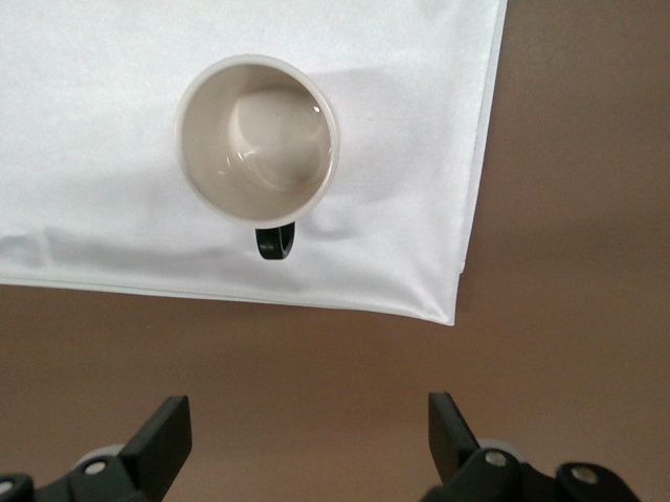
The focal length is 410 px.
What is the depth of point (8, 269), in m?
0.356
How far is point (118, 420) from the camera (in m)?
0.414
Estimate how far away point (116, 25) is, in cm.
29.1
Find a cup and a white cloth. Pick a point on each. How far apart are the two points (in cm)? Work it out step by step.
Cup: pixel (257, 133), depth ≈ 30.9 cm
White cloth: pixel (101, 213), depth ≈ 33.6 cm
Gap across the image ≈ 14.8 cm
Depth gap = 33.6 − 30.9 = 2.7 cm
Total distance = √(gap across the image² + depth gap²) = √(14.8² + 2.7²) = 15.0 cm
